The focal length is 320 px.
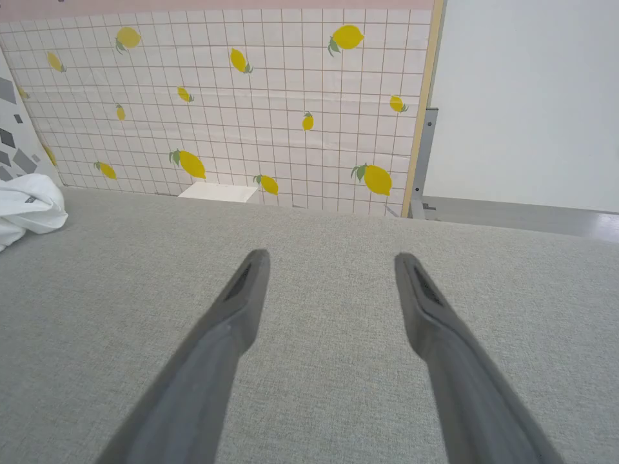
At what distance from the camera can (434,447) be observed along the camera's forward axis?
0.619ft

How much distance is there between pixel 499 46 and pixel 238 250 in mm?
898

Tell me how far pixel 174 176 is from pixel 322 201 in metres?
0.51

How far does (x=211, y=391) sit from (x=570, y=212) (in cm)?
128.0

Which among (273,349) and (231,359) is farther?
(273,349)

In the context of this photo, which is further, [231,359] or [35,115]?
[35,115]

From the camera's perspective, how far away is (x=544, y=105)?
33.65 inches

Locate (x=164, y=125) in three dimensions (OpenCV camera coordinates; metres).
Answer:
(-0.443, -0.324, 0.977)

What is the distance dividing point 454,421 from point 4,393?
1.013ft

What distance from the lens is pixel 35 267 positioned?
0.34 metres

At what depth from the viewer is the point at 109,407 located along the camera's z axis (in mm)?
216

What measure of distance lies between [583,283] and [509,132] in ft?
2.52

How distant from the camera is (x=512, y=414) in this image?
0.185 ft

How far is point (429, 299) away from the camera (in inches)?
3.38

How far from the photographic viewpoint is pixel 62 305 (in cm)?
29.3

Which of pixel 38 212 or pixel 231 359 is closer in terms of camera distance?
pixel 231 359

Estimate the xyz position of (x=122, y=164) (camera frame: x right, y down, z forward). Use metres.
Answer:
(-0.636, -0.232, 1.094)

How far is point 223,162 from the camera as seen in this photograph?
3.277 ft

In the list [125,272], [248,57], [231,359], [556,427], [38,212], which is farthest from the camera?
[248,57]

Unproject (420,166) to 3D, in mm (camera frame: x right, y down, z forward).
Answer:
(357, -211, 1014)

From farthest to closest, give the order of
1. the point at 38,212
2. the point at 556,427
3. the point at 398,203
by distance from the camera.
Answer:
1. the point at 398,203
2. the point at 38,212
3. the point at 556,427

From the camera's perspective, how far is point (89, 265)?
1.123 ft

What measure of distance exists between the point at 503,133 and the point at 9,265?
44.20 inches
